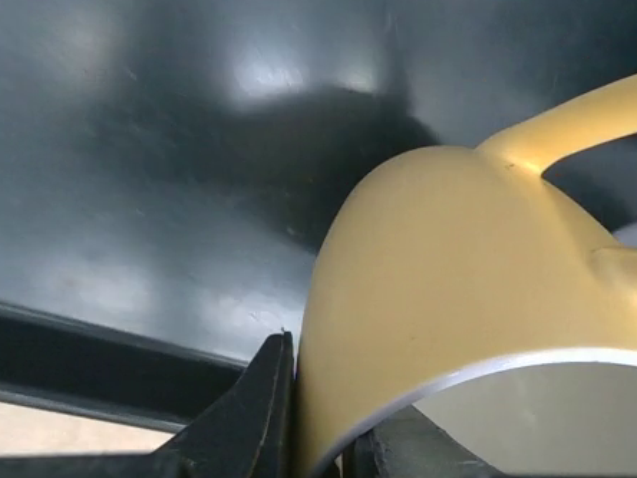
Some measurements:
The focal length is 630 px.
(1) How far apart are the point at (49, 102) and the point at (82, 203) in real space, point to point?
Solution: about 2.9 cm
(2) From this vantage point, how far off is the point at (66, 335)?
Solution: about 19.4 cm
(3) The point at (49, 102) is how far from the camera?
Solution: about 17.4 cm
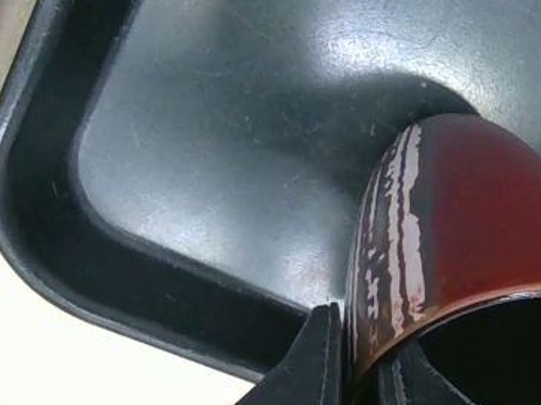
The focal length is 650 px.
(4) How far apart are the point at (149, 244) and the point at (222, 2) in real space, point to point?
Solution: about 7.1 cm
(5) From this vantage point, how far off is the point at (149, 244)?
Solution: about 19.5 cm
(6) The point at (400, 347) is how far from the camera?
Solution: about 10.4 cm
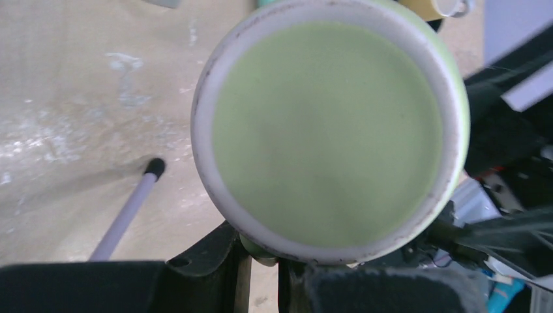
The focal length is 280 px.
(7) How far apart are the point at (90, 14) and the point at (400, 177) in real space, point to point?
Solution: about 32.8 cm
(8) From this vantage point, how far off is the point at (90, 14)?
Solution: about 27.0 cm
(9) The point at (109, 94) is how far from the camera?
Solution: about 29.0 cm
